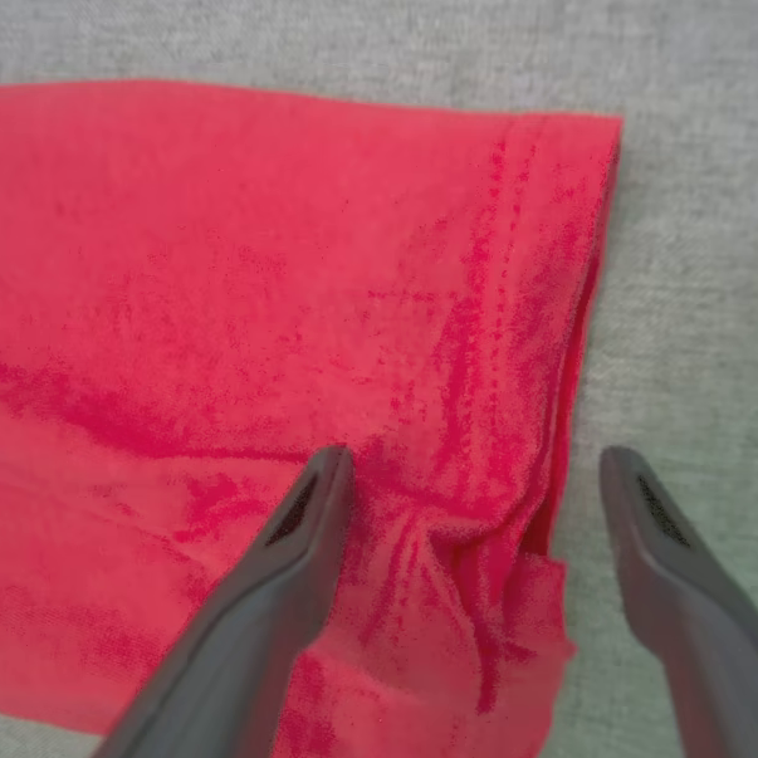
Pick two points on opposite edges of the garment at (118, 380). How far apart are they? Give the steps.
Physical size ≈ 14.3 cm
Edge pixels: (91, 730), (142, 84)
Apparent size = √((142 − 91)² + (730 − 84)²) = 648 px
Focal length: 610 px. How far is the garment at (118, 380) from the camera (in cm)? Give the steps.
Distance from the camera = focal length × physical size ÷ apparent size = 610 × 14.3 ÷ 648 = 13.5 cm
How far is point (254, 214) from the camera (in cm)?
12.1
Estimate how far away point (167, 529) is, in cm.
13.1
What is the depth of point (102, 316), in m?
0.132
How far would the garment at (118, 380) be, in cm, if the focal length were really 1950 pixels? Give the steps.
Distance from the camera = focal length × physical size ÷ apparent size = 1950 × 14.3 ÷ 648 = 43.0 cm
